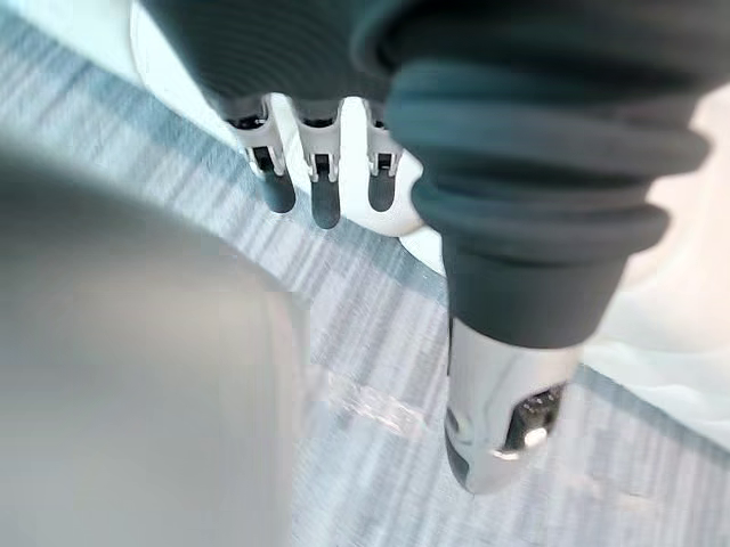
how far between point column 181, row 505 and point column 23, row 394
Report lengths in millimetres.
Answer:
89 millimetres
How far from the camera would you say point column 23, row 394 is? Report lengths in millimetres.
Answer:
129 millimetres
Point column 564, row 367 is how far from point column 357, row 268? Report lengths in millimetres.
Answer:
603 millimetres
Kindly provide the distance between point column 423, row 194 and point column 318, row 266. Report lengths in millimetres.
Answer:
587 millimetres
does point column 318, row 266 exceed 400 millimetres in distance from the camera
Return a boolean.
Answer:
true
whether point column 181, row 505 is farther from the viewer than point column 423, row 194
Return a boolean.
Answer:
true
